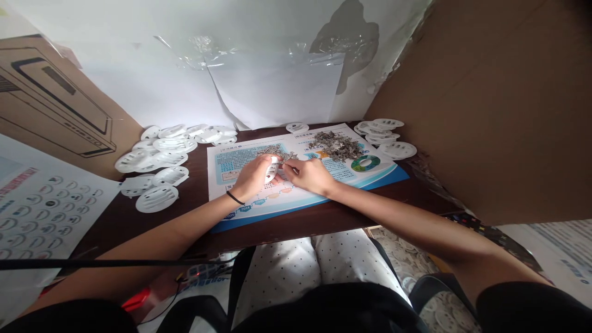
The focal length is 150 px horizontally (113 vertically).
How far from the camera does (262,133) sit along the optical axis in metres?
0.48

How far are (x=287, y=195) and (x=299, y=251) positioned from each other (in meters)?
0.24

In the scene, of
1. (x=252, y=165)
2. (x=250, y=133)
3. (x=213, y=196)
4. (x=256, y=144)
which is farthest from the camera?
(x=250, y=133)

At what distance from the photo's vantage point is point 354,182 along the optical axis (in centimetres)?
31.5

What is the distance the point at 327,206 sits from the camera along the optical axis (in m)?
0.28

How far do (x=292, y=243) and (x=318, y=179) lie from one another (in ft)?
0.93

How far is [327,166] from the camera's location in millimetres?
354

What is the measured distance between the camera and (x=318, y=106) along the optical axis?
42.6cm

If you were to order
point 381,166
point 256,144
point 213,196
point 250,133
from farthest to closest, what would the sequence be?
point 250,133 → point 256,144 → point 381,166 → point 213,196

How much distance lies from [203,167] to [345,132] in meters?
0.40

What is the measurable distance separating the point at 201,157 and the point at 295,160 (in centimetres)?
26.2

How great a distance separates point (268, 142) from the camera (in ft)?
1.36

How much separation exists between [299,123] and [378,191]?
1.109 feet

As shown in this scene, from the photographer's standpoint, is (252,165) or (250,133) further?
(250,133)

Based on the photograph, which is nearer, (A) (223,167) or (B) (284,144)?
(A) (223,167)

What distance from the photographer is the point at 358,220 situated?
265 mm

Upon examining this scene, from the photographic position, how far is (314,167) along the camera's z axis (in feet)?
0.84

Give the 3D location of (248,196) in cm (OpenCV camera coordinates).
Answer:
(-8.0, 6.6, 25.3)

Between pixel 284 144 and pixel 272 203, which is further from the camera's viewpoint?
pixel 284 144

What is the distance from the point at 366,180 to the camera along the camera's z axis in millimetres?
317

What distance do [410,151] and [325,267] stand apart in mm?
437

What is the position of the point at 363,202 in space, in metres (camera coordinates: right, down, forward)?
(0.110, 0.075, 0.238)

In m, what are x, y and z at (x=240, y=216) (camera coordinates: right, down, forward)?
(-0.100, 0.118, 0.269)
